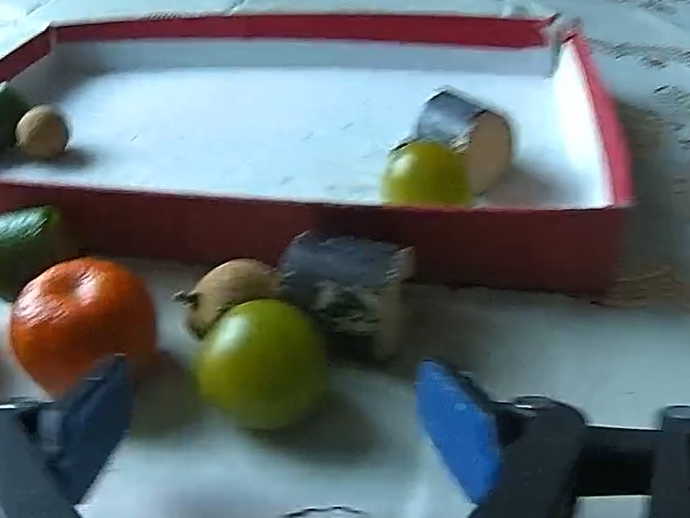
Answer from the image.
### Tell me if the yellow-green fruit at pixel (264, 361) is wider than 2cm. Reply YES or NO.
YES

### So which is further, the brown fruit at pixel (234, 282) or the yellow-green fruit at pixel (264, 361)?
the brown fruit

